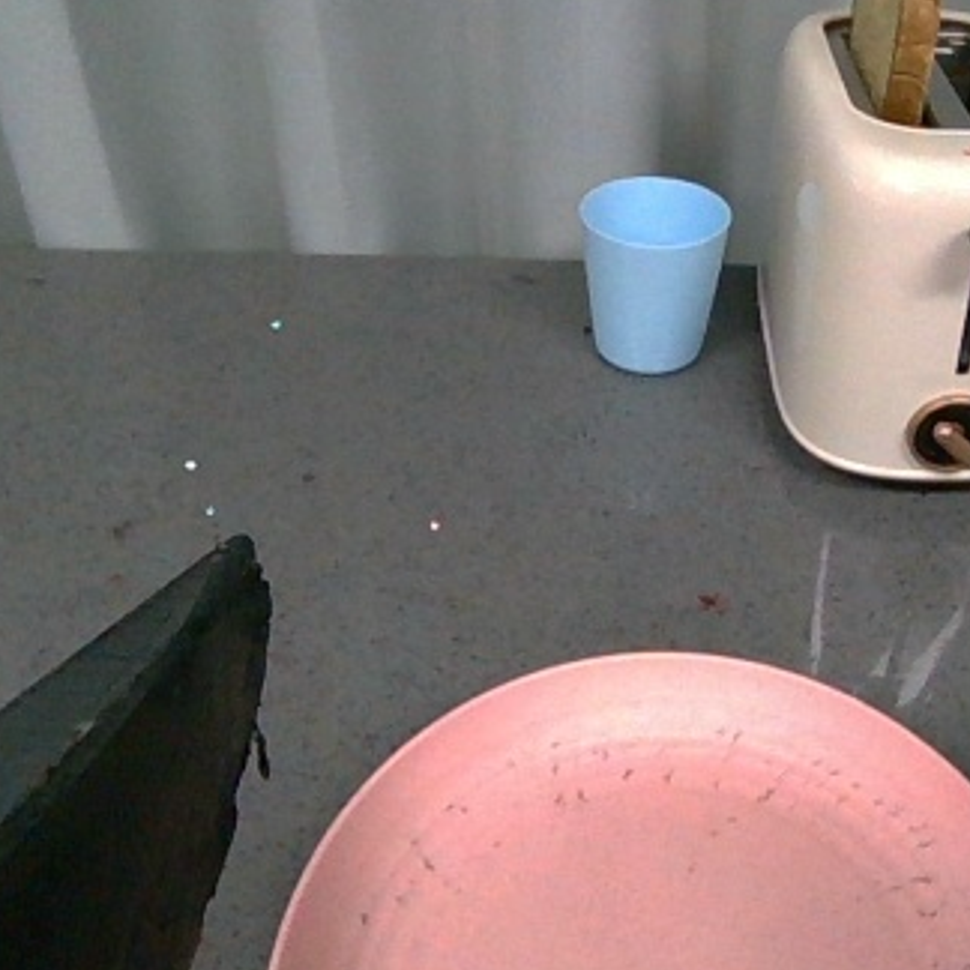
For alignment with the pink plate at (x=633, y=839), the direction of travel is left.
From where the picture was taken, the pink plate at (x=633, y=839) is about 395 mm away.
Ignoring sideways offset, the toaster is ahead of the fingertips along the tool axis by 354 mm.
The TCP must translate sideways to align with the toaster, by 106 mm right.
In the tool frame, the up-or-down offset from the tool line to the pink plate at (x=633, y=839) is 274 mm down.
